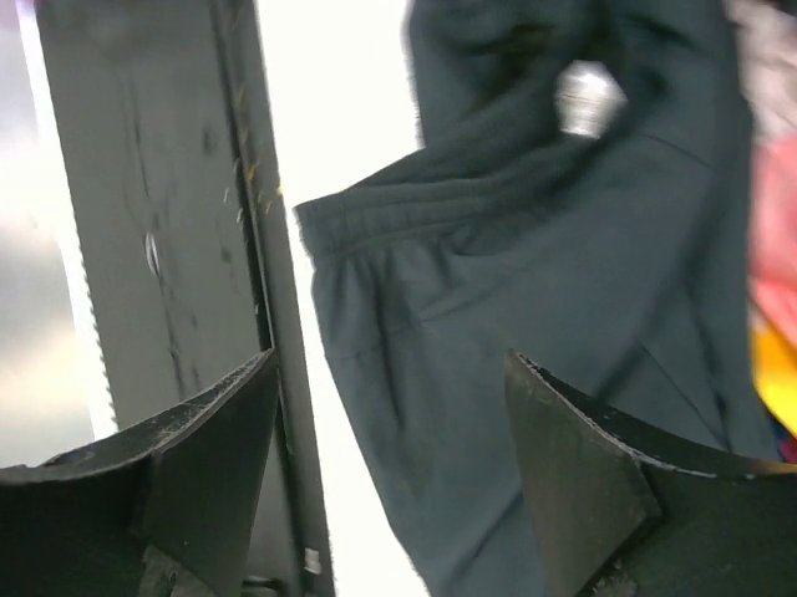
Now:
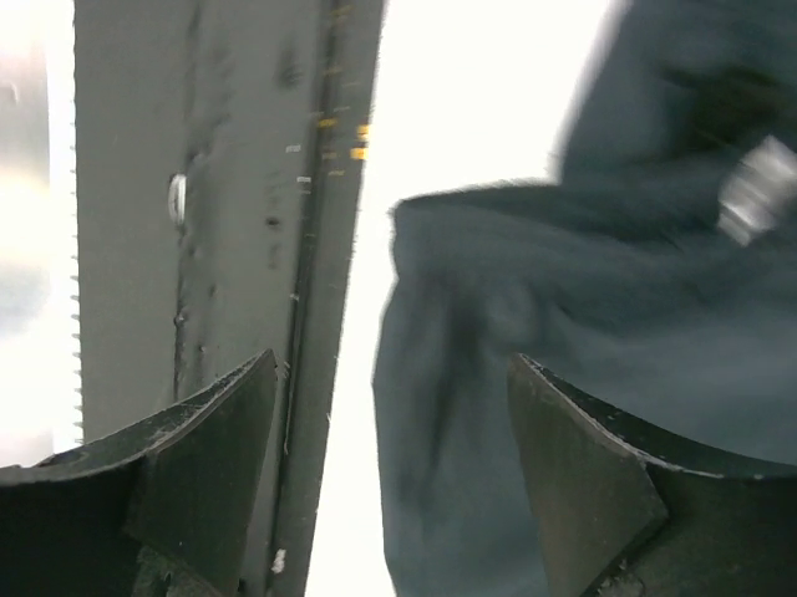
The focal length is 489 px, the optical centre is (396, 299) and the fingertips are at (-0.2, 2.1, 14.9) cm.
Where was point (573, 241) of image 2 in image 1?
[445, 189]
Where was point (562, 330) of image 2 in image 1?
[459, 268]
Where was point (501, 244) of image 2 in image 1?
[388, 213]
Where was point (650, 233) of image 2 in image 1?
[504, 159]
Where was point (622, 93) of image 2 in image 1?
[439, 72]
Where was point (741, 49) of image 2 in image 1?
[512, 12]
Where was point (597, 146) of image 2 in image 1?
[439, 114]
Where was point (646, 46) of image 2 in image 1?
[442, 34]
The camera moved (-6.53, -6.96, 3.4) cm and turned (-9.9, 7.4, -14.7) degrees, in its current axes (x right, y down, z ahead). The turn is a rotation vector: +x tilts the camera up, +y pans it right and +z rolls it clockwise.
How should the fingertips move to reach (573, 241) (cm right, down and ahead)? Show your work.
In image 1: (445, 189)
Lens distortion: small
Corrected for the turn = (445, 189) rotated by (9.9, -7.4, 14.7) degrees = (422, 107)
Disparity in x = 422 - 573 = -151 px
Pixels from centre = 422 - 396 = 26 px
Depth = (focal length · move right - pixels from centre · move ahead) / disparity = (489 · (-6.53) - 26 · 3.4) / (-151) = (-3193.17 - 88.4) / (-151) = -3281.57 / (-151) = 21.7 cm
Right of the camera = (x - centre x) · depth / focal length = (573 - 396) · 21.7 / 489 = 7.9 cm
Down from the camera = (y - centre y) · depth / focal length = (241 - 299) · 21.7 / 489 = -2.6 cm
Offset = (right, down, depth) - fingertips = (7.9, -2.6, 21.7) - (-0.2, 2.1, 14.9) = (8.1, -4.7, 6.8) cm
Would closing now pinch that exact spot? no
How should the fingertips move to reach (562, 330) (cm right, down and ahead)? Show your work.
In image 1: (459, 268)
Lens distortion: small
Corrected for the turn = (459, 268) rotated by (9.9, -7.4, 14.7) degrees = (414, 192)
Disparity in x = 414 - 562 = -148 px
Pixels from centre = 414 - 396 = 18 px
Depth = (focal length · move right - pixels from centre · move ahead) / disparity = (489 · (-6.53) - 18 · 3.4) / (-148) = (-3193.17 - 61.2) / (-148) = -3254.37 / (-148) = 22.0 cm
Right of the camera = (x - centre x) · depth / focal length = (562 - 396) · 22.0 / 489 = 7.5 cm
Down from the camera = (y - centre y) · depth / focal length = (330 - 299) · 22.0 / 489 = 1.4 cm
Offset = (right, down, depth) - fingertips = (7.5, 1.4, 22.0) - (-0.2, 2.1, 14.9) = (7.7, -0.7, 7.1) cm
Would closing now pinch that exact spot? no
